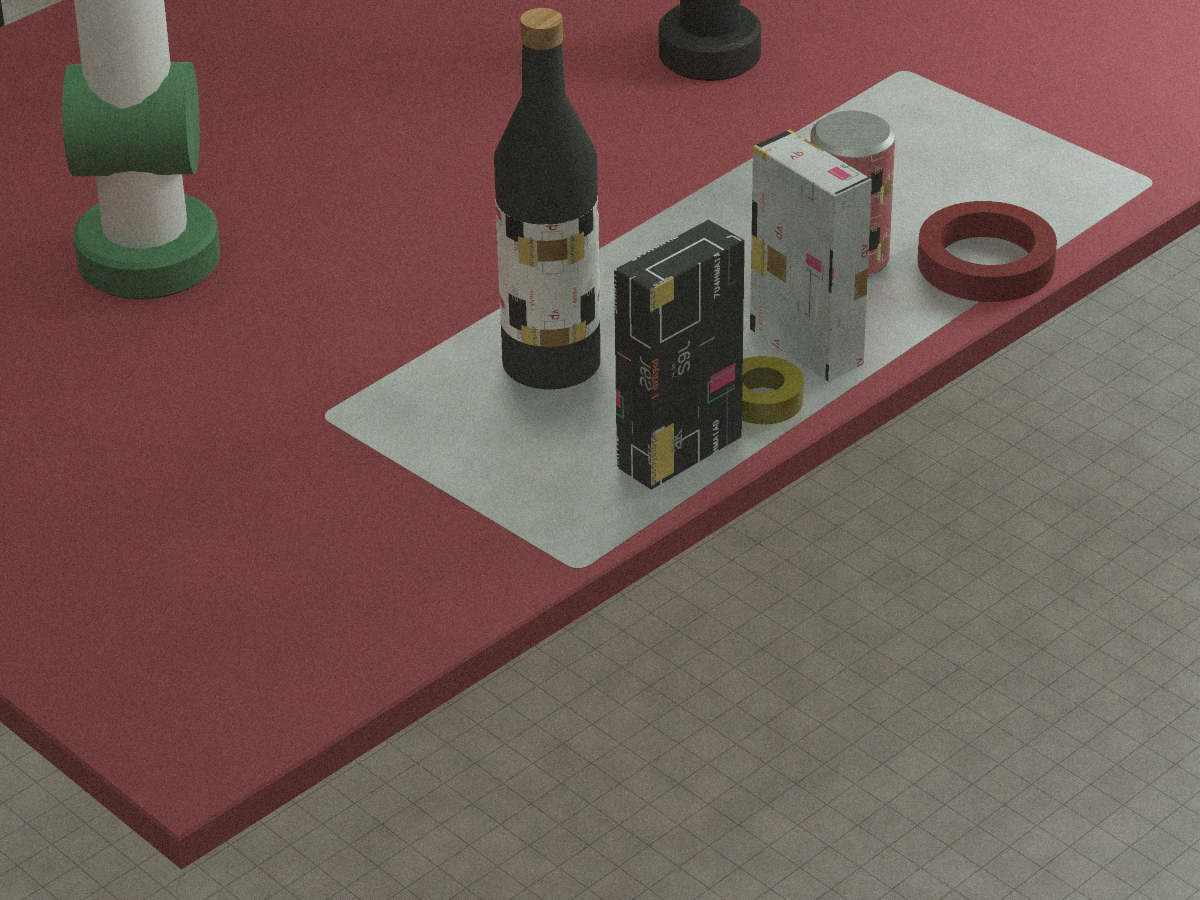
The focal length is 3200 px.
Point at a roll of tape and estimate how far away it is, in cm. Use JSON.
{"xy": [982, 276], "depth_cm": 250.5}
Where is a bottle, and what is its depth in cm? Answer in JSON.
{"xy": [547, 223], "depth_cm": 234.4}
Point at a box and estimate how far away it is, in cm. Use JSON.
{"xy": [679, 353], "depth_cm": 228.3}
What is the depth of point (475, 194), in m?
2.656
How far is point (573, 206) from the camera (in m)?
2.342
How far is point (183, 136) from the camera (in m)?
2.464
